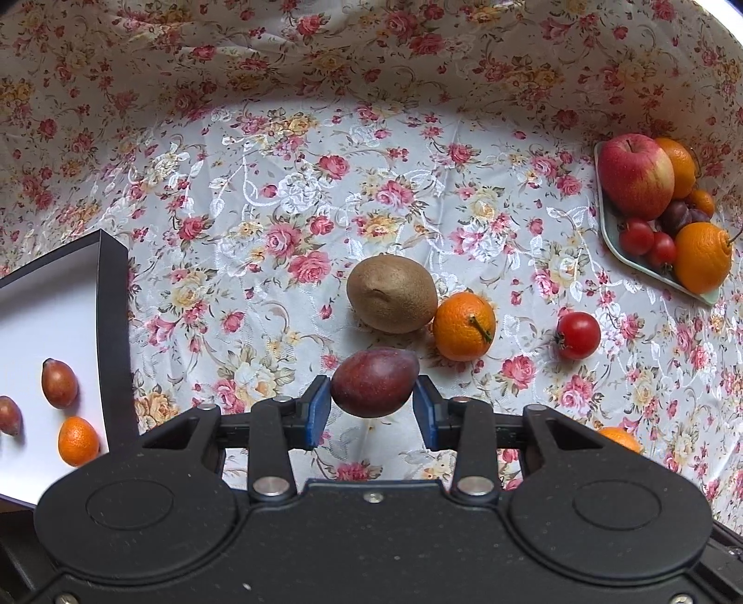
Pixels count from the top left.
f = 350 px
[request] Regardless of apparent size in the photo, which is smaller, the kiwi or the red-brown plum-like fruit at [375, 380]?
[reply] red-brown plum-like fruit
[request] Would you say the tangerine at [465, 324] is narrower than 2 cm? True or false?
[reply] False.
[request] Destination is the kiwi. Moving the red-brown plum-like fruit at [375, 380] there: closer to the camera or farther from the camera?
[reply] farther
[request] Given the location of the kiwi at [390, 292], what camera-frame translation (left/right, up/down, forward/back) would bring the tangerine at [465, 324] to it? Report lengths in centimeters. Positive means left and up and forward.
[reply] (+4.2, +1.7, -0.6)
